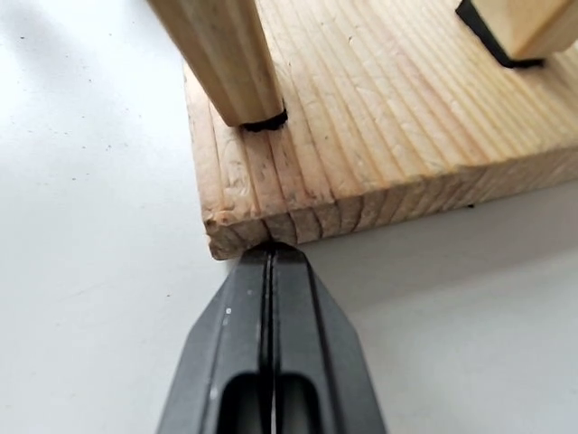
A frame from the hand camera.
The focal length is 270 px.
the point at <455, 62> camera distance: 9.8 centimetres
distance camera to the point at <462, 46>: 10.2 centimetres
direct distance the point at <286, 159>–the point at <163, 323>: 6.9 centimetres
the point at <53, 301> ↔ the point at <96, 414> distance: 4.5 centimetres
